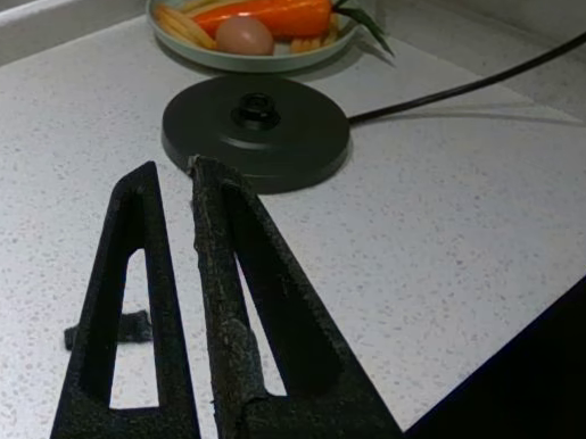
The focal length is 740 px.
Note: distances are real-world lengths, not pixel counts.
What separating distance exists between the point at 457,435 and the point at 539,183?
0.229 metres

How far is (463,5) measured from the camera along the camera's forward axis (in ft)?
2.110

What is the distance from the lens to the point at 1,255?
1.438ft

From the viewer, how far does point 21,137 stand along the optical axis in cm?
53.4

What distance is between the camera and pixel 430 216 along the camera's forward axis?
0.513 metres

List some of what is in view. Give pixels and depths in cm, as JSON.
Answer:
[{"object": "round black base disc", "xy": [254, 130], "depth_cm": 53.8}]

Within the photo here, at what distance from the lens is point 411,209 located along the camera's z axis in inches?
20.25

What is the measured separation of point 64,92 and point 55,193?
132mm

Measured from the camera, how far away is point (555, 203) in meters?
0.538

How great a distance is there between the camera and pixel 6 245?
0.446 metres

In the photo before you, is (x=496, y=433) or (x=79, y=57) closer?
(x=496, y=433)

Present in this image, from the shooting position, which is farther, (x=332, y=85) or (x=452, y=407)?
(x=332, y=85)

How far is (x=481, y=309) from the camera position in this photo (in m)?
0.454

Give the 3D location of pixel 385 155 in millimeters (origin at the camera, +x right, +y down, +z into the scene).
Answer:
(63, -47, 559)

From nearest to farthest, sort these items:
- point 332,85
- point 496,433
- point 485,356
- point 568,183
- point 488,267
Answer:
point 496,433 → point 485,356 → point 488,267 → point 568,183 → point 332,85

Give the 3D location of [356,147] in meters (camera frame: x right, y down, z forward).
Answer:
(0.043, -0.053, 0.563)

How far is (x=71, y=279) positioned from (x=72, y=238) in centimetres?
3.7
